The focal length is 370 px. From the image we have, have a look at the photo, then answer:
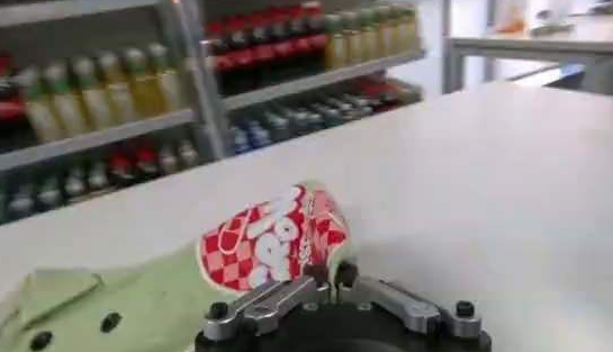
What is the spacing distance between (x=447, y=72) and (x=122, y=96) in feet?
3.96

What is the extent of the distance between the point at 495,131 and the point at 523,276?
31.9 cm

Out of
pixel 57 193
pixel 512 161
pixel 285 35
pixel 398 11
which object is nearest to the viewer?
pixel 512 161

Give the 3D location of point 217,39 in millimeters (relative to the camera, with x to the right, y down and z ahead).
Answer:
(-287, -439, 1198)

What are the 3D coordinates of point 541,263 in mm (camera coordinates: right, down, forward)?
(187, 70, 292)

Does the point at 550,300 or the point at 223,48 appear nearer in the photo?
the point at 550,300

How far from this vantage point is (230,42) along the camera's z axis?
122.1 cm

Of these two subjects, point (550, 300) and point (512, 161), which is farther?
point (512, 161)

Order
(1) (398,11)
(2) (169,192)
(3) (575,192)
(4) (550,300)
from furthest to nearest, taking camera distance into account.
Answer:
(1) (398,11) → (2) (169,192) → (3) (575,192) → (4) (550,300)

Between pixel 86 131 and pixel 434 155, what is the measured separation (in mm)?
1033

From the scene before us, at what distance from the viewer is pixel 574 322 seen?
0.787ft

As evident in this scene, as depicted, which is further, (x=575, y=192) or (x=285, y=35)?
(x=285, y=35)

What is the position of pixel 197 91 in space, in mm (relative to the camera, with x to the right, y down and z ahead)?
(-331, -255, 1127)

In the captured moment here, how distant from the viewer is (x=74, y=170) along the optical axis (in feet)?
4.12

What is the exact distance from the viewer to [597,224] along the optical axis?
324mm

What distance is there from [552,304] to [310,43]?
122.1 cm

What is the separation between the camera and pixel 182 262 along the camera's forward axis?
345 mm

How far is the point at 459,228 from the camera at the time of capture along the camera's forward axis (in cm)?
34.7

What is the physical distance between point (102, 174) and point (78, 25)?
1.701 ft

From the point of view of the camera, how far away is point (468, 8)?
7.813 ft

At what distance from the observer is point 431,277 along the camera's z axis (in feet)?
0.97

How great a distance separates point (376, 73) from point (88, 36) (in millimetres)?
1172

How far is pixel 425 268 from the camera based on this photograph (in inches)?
12.05
